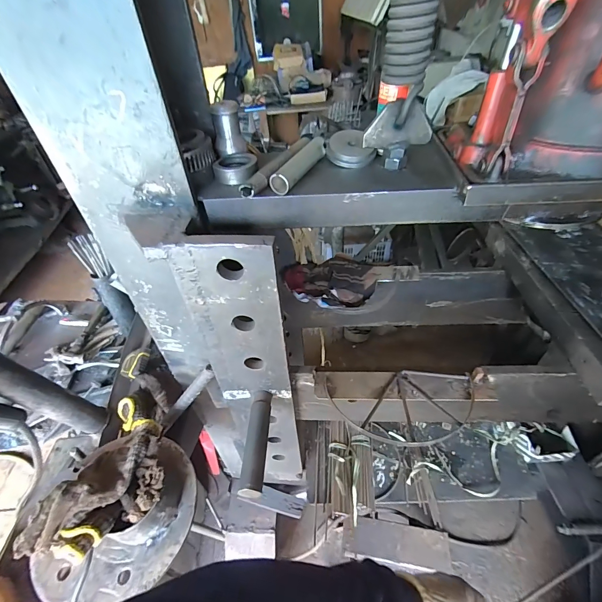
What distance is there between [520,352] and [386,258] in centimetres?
88.3

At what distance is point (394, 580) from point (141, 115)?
561 millimetres

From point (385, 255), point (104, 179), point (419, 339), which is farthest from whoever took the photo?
point (385, 255)

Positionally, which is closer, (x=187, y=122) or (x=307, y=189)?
(x=307, y=189)

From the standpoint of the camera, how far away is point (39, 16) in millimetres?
296

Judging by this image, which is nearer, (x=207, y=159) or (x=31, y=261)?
(x=207, y=159)

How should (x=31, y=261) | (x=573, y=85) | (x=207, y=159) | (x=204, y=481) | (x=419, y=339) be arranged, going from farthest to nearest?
(x=31, y=261), (x=419, y=339), (x=204, y=481), (x=207, y=159), (x=573, y=85)

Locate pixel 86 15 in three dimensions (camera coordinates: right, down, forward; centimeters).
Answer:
(-19.0, -25.3, 29.6)

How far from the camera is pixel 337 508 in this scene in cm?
88.9

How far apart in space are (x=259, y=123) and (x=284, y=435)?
96.53 inches

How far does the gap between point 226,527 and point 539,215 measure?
114.4cm

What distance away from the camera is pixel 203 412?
2.664 ft

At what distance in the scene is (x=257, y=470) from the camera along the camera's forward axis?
48.6 centimetres

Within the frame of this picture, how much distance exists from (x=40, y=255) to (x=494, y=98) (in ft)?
9.29

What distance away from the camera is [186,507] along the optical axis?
0.54 m

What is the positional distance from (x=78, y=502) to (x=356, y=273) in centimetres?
59.3

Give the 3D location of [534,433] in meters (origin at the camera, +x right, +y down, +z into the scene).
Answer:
(0.663, 0.377, 0.947)

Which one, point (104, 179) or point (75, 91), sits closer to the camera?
point (75, 91)

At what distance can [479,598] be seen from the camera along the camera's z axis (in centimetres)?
40.2

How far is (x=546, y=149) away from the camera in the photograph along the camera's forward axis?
0.37 m

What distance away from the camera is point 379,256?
2.01 metres

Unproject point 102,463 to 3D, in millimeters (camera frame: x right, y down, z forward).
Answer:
(-299, 246, 504)

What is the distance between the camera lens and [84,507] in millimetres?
438
